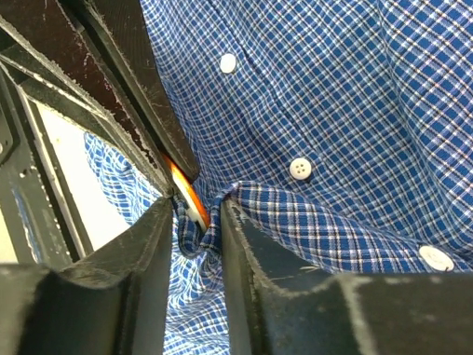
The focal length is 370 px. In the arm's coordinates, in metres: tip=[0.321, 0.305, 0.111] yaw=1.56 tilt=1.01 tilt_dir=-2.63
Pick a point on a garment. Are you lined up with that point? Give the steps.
Garment: pixel (354, 33)
Where the gripper would land if lowered straight down: (285, 185)
Offset right in the picture ≈ 0.035 m
Offset up in the picture ≈ 0.084 m
Picture right, in the arm's axes = (cos(yaw), sin(yaw)) = (cos(1.56), sin(1.56)) = (0.011, 1.000)
Picture up, in the arm's axes = (-sin(yaw), cos(yaw)) = (-1.000, 0.011)
Move = offset right · picture right + offset up · picture up = 0.035 · (0.011, 1.000) + 0.084 · (-1.000, 0.011) = (-0.084, 0.036) m
Target = tip + move = (0.321, 0.305) + (-0.084, 0.036) = (0.237, 0.341) m
Length of the move = √((-0.084)² + 0.036²) = 0.091 m
Lined up (within 0.02 m)? 0.091 ≥ 0.02, so no
